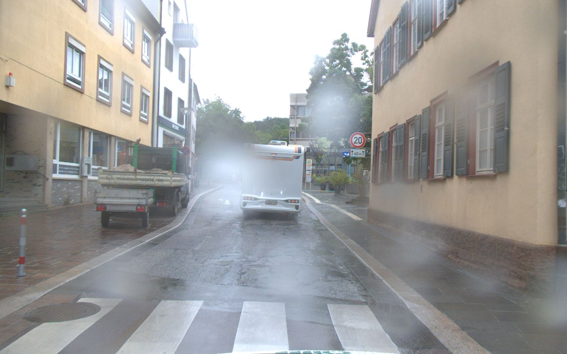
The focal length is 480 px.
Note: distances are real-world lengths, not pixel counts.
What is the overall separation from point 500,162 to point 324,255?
3797 mm

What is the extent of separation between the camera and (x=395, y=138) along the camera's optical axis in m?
14.6

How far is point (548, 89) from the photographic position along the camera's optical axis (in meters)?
6.18

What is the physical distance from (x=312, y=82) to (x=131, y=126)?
399 inches

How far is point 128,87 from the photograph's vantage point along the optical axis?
25948mm

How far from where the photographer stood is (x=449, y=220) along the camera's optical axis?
931 centimetres

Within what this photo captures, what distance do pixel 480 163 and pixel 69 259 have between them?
22.4 feet

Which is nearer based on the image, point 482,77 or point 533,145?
point 533,145

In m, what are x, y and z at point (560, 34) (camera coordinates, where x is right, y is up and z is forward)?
(3.53, 1.72, 6.17)

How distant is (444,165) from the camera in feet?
32.7

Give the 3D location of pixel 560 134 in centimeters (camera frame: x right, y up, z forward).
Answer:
(350, 49, 613)

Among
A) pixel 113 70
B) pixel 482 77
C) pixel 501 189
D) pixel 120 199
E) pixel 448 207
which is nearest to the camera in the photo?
pixel 501 189

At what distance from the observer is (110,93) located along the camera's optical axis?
22.9 m

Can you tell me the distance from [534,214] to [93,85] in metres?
19.2

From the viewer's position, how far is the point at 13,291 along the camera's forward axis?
6528mm

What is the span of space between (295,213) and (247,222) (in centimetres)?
174

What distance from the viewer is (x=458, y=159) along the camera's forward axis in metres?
9.04

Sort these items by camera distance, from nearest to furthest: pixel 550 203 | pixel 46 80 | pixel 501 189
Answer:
pixel 550 203 < pixel 501 189 < pixel 46 80

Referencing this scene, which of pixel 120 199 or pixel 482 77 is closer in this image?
pixel 482 77

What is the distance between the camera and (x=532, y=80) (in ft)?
21.0

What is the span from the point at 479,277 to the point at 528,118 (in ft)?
7.61

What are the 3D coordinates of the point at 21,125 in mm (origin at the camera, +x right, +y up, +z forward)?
(-9650, 1688, 17274)

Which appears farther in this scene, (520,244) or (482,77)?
(482,77)
